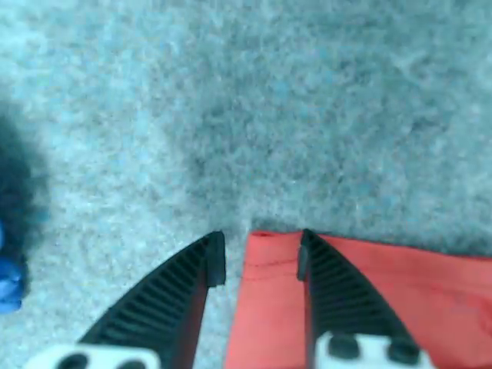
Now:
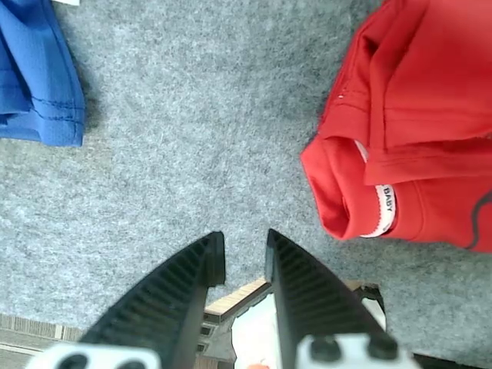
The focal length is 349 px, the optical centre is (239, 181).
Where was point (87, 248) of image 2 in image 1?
out of view
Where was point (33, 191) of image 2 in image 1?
out of view
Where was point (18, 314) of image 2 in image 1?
out of view
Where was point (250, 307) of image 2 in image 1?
out of view
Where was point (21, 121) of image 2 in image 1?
out of view
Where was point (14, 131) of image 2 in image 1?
out of view
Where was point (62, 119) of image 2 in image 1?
out of view
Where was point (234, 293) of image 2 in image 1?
out of view
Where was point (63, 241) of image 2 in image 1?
out of view
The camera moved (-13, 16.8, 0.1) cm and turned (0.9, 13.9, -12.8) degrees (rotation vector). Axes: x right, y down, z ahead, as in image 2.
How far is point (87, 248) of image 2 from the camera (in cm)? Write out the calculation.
Match in image 1: out of view, so can't triangulate
Depth by eye ≈ 17.1 cm
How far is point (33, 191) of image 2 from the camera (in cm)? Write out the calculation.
Match in image 1: out of view, so can't triangulate
Depth by eye ≈ 15.2 cm
